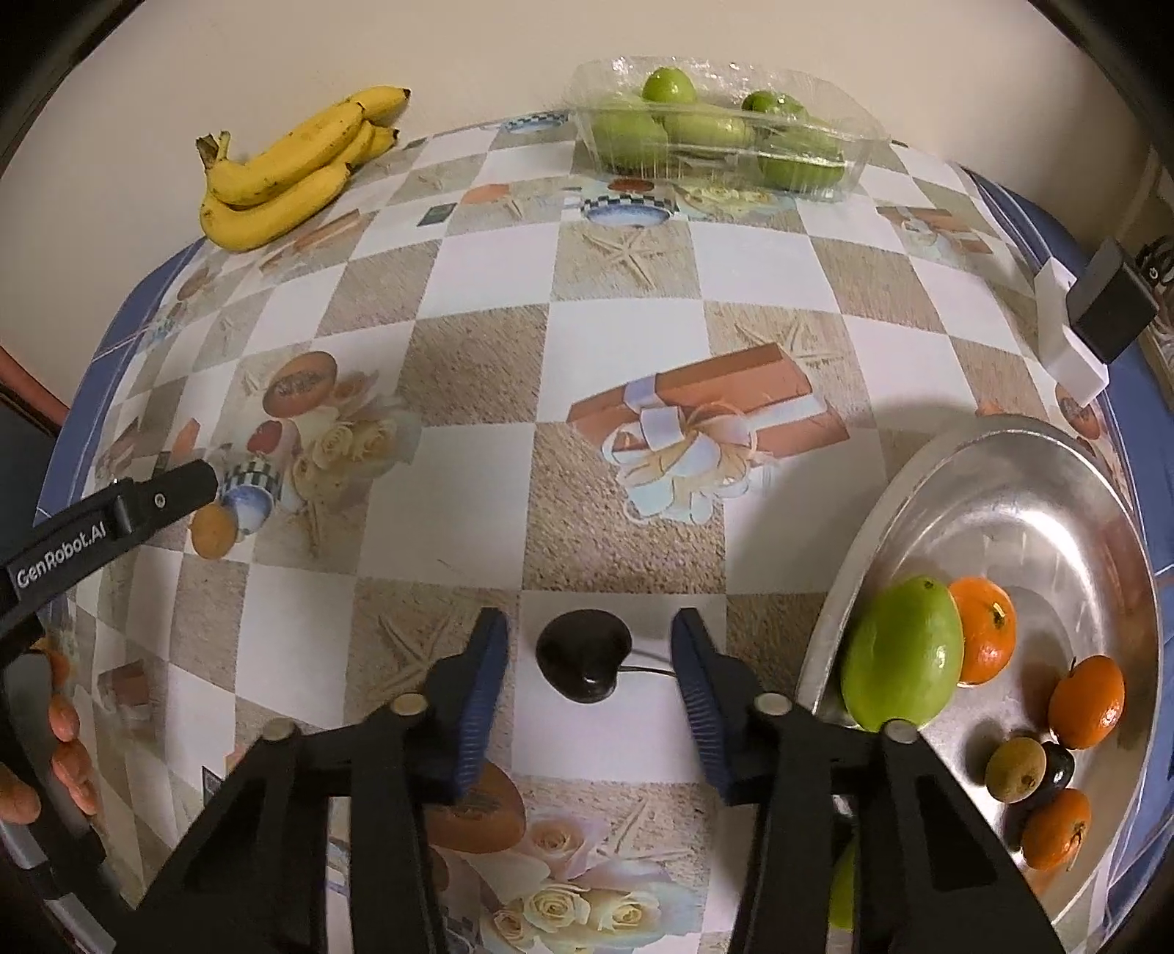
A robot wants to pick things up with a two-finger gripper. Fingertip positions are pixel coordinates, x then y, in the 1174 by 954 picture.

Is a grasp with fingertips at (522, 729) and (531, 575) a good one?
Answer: No

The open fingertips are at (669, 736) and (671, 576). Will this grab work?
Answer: No

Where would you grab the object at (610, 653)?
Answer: [[580, 734], [586, 575]]

